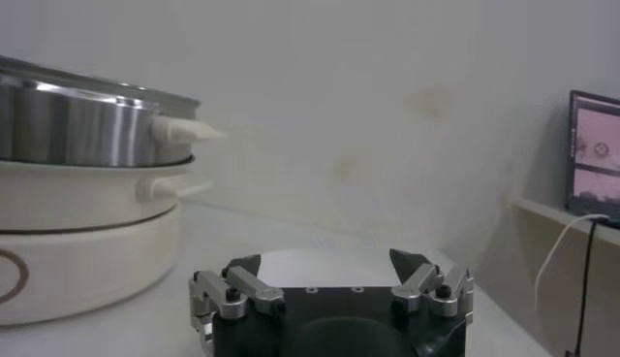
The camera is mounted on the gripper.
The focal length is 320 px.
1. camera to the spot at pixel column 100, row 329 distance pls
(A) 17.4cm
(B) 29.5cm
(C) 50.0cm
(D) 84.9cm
(B)
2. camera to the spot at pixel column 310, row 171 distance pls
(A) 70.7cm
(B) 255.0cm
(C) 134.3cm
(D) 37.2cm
(A)
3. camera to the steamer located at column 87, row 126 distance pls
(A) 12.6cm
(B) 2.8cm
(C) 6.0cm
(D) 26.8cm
(D)
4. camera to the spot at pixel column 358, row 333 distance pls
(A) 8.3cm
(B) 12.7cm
(B)
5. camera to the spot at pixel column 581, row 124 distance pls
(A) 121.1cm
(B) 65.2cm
(B)
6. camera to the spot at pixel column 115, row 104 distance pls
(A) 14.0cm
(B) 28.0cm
(B)
